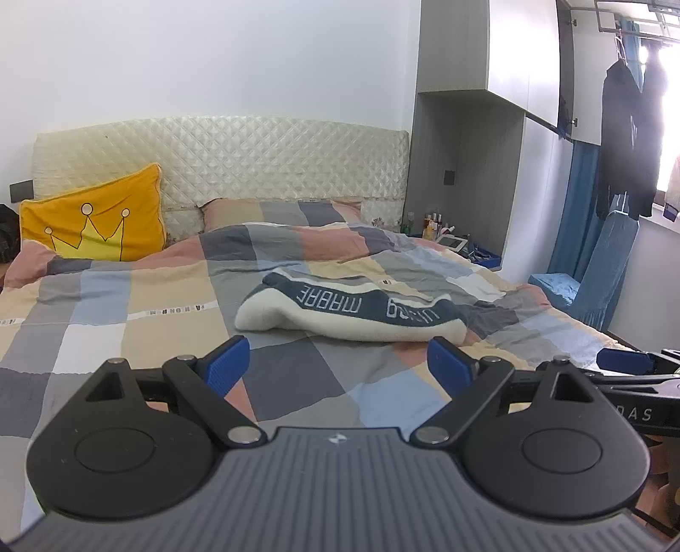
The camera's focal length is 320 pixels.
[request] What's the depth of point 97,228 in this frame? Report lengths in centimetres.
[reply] 92.8 centimeters
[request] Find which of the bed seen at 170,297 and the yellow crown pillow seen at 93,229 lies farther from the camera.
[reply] The yellow crown pillow
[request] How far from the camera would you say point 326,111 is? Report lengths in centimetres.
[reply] 145.9 centimeters
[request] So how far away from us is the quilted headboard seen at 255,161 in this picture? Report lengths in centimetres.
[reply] 131.8 centimeters
